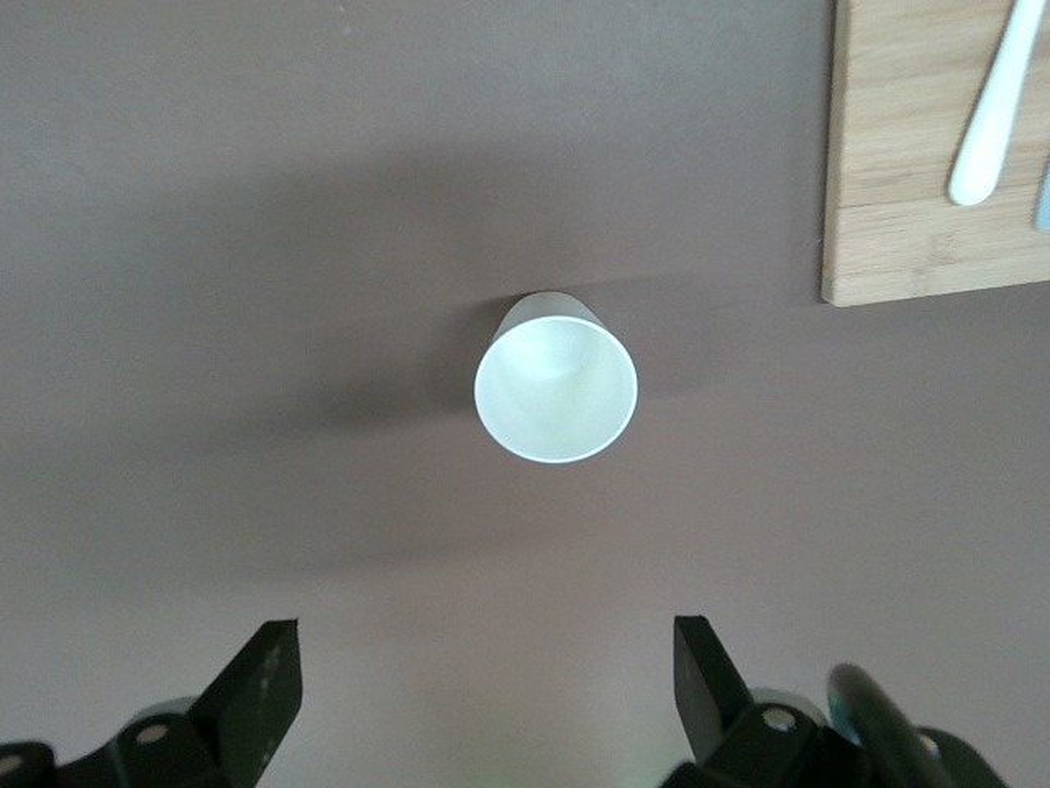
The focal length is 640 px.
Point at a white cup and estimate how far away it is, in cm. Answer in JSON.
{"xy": [555, 384], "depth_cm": 37.4}
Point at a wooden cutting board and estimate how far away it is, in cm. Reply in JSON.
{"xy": [913, 58], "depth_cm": 30.5}
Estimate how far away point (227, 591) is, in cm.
44.5
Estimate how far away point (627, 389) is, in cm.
31.1
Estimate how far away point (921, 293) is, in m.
0.351
